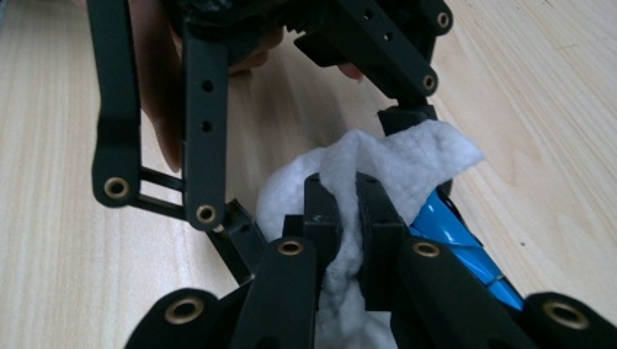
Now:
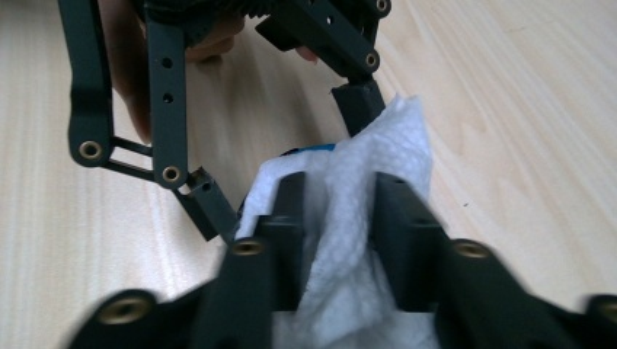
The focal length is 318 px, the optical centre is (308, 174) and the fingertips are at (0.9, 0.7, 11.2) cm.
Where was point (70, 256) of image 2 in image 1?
[85, 292]
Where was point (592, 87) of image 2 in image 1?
out of view
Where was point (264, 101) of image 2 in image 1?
[296, 119]
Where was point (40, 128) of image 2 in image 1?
[57, 145]
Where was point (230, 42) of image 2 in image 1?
[264, 56]
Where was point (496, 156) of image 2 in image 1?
[554, 188]
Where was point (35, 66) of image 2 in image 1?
[55, 77]
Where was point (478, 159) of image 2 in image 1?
[533, 191]
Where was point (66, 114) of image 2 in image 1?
[89, 137]
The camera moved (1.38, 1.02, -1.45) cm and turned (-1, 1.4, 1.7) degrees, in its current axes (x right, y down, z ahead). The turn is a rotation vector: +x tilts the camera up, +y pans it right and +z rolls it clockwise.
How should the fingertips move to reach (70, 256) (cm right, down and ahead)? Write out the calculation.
Match in image 1: (85, 292)
Lens distortion: small
Corrected for the turn = (85, 292) rotated by (1, -1.4, -1.7) degrees = (78, 294)
Parallax in y = 294 - 256 = 38 px
Pixels from centre = 294 - 174 = 120 px
Depth = (focal length * move down - pixels from centre * move ahead) / parallax = (318 * 1.02 - 120 * (-1.45)) / 38 = (324.36 - (-174)) / 38 = 498.36 / 38 = 13.1 cm
Right of the camera = (x - centre x) * depth / focal length = (70 - 308) * 13.1 / 318 = -9.8 cm
Down from the camera = (y - centre y) * depth / focal length = (256 - 174) * 13.1 / 318 = 3.4 cm
Offset = (right, down, depth) - fingertips = (-9.8, 3.4, 13.1) - (0.9, 0.7, 11.2) = (-10.7, 2.7, 1.9) cm
Between the fingers? no
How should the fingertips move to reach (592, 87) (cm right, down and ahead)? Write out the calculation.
Match in image 1: out of view, so can't triangulate
Depth: about 19.7 cm
Right of the camera: about 17.9 cm
Down from the camera: about -5.4 cm
Offset = (right, down, depth) - fingertips = (17.9, -5.4, 19.7) - (0.9, 0.7, 11.2) = (17.0, -6.1, 8.5) cm
Between the fingers? no
